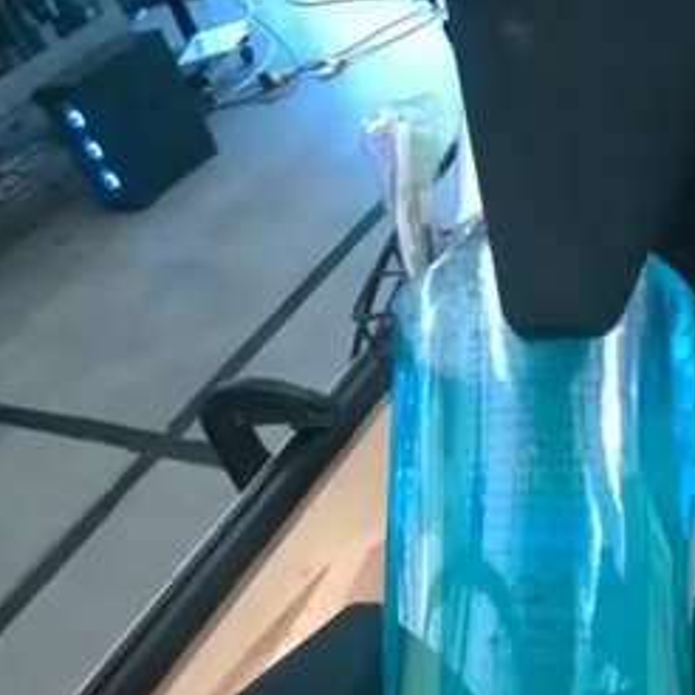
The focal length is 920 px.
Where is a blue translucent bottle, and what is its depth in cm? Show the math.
Location: (546, 428)
Opposite edges: (388, 549), (693, 549)
Apparent span = 693 - 388 = 305 px
Actual span: about 3.3 cm
Distance from the camera = focal length * actual span / apparent span = 920 * 3.3 / 305 = 10.0 cm
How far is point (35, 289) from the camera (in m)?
3.106
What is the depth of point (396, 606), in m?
0.099
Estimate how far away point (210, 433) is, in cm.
57.5
